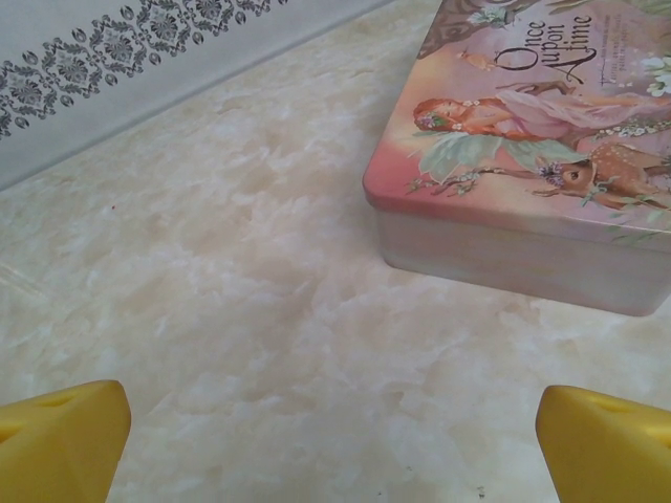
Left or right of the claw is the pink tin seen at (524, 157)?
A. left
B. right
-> B.
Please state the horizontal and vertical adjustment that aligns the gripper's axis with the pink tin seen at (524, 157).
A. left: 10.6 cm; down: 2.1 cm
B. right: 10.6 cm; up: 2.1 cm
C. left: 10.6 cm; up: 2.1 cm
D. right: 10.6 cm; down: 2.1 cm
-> B.
